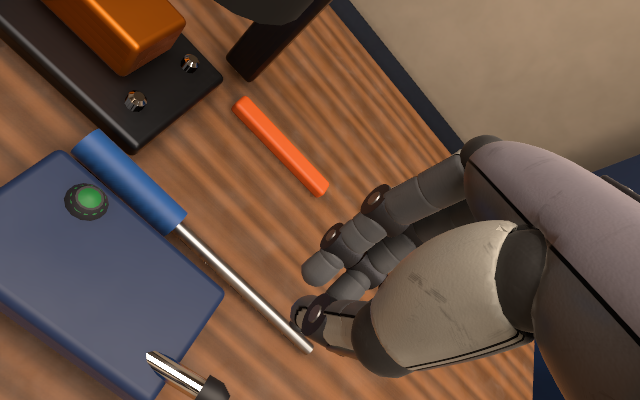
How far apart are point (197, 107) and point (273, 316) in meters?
0.28

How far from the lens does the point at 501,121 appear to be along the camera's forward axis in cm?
264.2

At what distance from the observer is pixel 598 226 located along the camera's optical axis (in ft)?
0.22

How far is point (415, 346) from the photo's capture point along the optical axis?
0.09 meters

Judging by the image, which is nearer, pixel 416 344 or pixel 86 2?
pixel 416 344

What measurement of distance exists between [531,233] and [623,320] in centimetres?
2.4

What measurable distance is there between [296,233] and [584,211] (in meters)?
0.52

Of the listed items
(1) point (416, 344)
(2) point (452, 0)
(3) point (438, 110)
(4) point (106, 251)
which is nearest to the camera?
(1) point (416, 344)

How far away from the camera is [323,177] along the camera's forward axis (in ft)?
2.08

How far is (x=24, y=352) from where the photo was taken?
1.140ft

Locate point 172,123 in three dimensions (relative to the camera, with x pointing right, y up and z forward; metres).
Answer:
(-0.172, 0.089, 0.496)

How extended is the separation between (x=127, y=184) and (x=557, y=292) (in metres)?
0.42

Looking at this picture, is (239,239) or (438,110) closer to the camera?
(239,239)

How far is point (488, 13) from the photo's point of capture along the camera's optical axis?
2.29m

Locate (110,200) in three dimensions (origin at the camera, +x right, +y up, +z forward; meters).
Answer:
(-0.184, 0.000, 0.374)

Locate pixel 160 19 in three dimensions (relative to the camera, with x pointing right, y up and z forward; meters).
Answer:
(-0.170, 0.192, 0.454)

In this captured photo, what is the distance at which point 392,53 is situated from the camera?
2.63m

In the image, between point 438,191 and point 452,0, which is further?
point 452,0

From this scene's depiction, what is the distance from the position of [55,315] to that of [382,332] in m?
0.31

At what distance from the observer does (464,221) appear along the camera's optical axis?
13.5cm

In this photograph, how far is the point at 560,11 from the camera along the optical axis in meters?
2.16

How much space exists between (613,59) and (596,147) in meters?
0.54

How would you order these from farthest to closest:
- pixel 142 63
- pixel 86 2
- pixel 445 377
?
pixel 445 377 → pixel 142 63 → pixel 86 2
